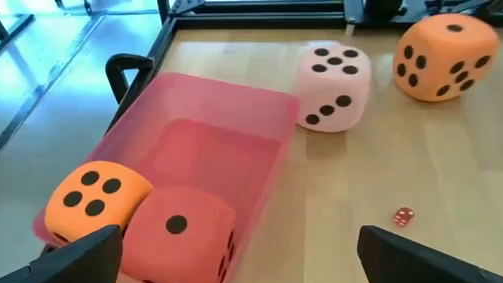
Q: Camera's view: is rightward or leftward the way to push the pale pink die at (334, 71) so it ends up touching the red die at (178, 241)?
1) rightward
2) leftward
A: 2
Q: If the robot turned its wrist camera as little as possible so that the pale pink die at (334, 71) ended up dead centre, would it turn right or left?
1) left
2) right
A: 2
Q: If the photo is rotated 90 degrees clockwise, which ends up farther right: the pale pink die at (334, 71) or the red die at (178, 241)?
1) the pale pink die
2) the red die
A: 1
